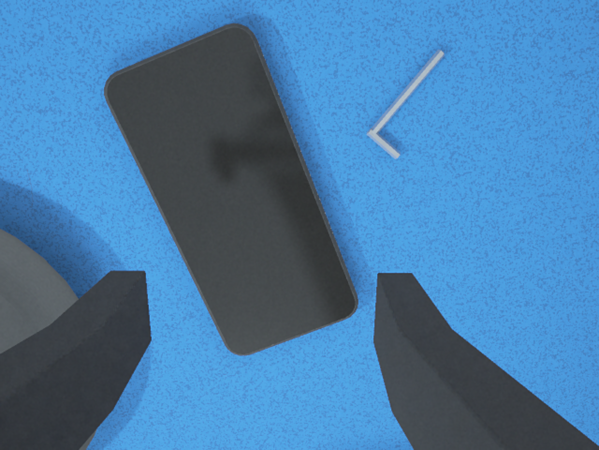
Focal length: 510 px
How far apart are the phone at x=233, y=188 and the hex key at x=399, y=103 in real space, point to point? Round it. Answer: As the crow flies, the phone at x=233, y=188 to the hex key at x=399, y=103 is 9 cm.
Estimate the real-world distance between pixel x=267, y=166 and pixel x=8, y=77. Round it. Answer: Measured point to point, pixel x=267, y=166 and pixel x=8, y=77 are 13 cm apart.
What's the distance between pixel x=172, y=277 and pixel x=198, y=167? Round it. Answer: The straight-line distance between pixel x=172, y=277 and pixel x=198, y=167 is 6 cm.
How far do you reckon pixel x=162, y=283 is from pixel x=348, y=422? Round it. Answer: A string stretched from pixel x=162, y=283 to pixel x=348, y=422 would measure 13 cm.
